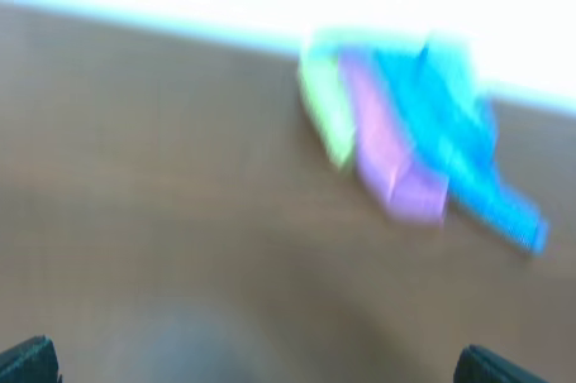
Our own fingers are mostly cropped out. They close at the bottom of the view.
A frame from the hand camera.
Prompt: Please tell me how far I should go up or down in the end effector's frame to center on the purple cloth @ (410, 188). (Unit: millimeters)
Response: 52 mm down

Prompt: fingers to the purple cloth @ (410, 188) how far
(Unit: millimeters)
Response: 315 mm

